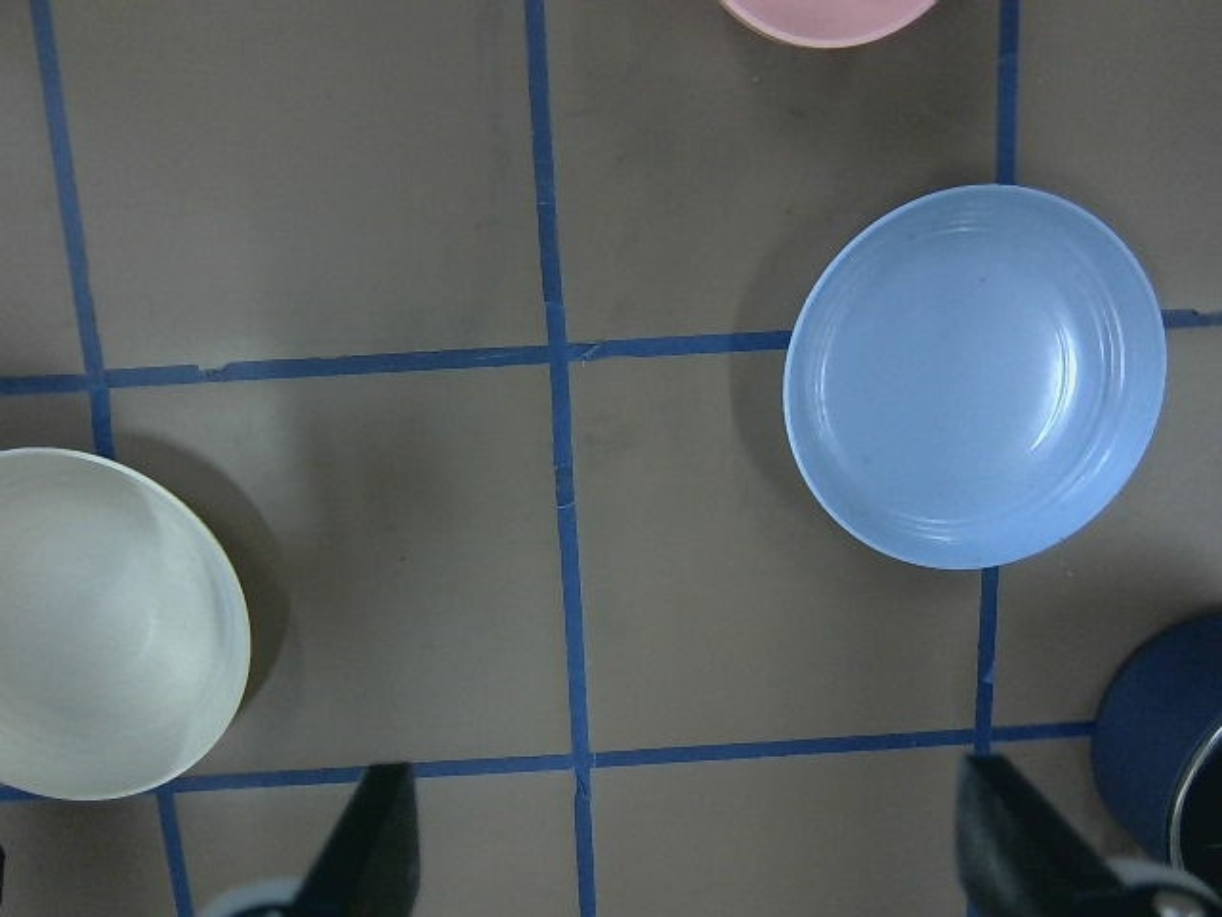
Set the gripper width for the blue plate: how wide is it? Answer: 0.199 meters
